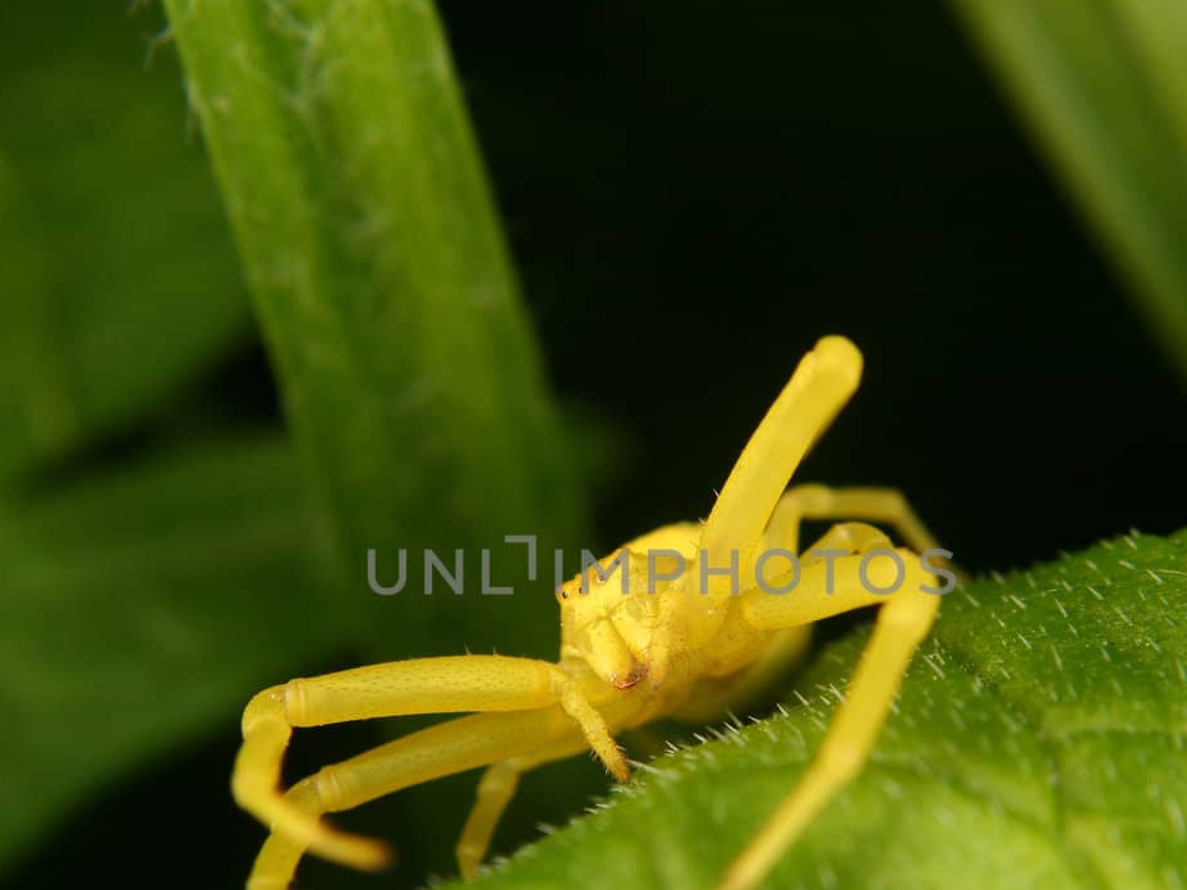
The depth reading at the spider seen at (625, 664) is 0.050 meters.
